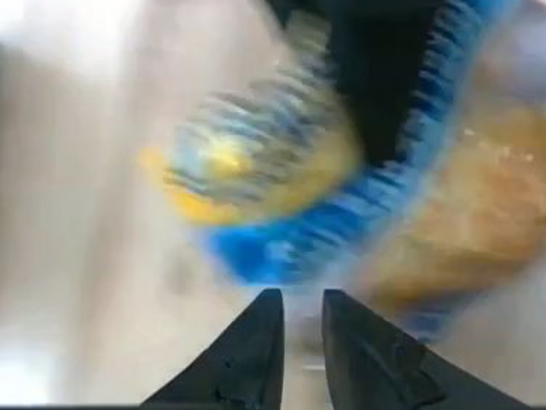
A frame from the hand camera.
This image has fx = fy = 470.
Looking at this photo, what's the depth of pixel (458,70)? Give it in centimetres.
About 13.2 cm.
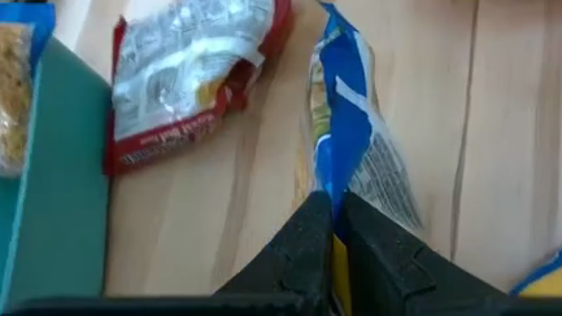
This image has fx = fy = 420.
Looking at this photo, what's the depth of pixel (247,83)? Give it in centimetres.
About 26.4 cm.
